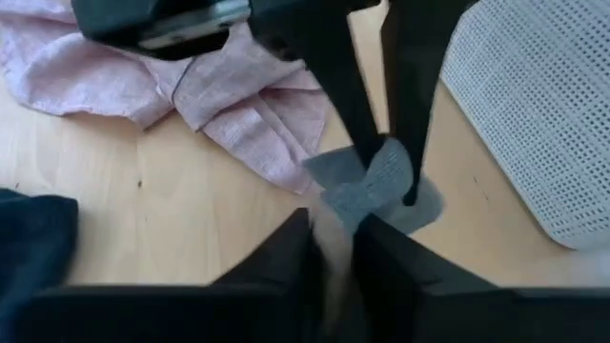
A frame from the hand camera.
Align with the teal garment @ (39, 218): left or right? left
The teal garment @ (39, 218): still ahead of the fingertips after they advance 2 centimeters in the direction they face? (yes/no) yes
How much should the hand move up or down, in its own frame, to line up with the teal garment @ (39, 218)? 2.5 centimeters down
